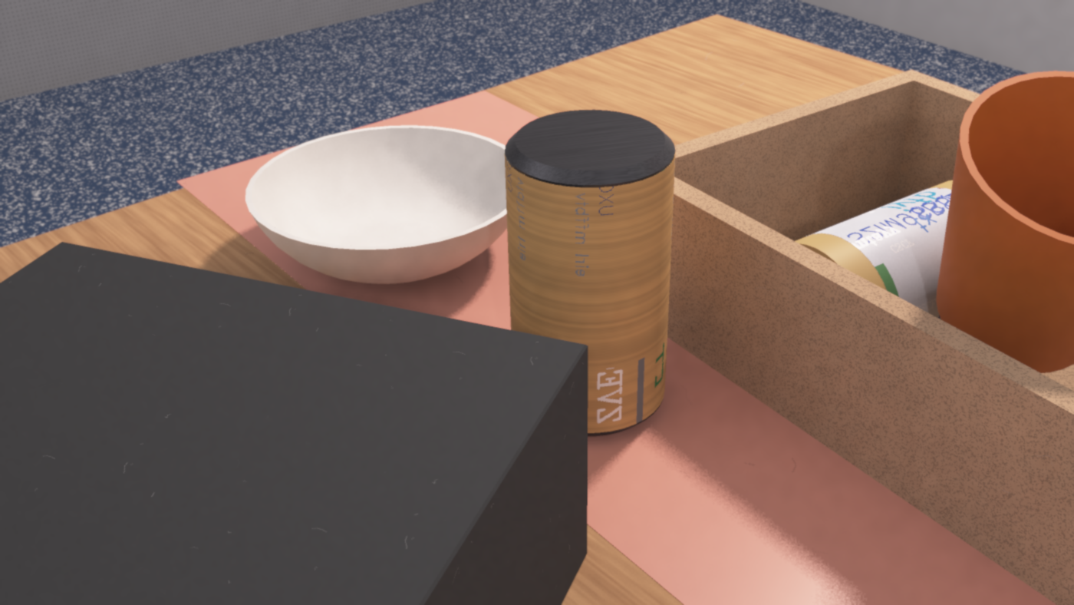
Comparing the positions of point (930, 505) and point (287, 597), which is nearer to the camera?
point (287, 597)

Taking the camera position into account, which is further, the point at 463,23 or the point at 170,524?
the point at 463,23

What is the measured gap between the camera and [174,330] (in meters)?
0.405

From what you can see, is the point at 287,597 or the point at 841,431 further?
the point at 841,431

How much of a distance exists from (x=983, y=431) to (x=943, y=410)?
0.057 feet

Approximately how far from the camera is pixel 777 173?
604mm

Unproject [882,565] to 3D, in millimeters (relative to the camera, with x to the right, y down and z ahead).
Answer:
(125, 95, 434)

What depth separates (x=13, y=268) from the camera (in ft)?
2.080

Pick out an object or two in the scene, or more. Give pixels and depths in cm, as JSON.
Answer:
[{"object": "bowl", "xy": [383, 202], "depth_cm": 67.4}]

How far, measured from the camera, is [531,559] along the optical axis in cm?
37.6

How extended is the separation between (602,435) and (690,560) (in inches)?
3.14

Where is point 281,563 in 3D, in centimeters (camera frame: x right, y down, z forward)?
(-6.6, 6.7, 30.9)

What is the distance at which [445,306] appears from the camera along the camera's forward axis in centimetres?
59.2

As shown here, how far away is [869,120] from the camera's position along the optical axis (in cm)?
62.8

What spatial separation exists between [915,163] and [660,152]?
0.257 metres

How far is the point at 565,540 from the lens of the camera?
40.9 cm

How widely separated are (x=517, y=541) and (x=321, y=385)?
7.8 cm

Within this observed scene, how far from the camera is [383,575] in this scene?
0.304m
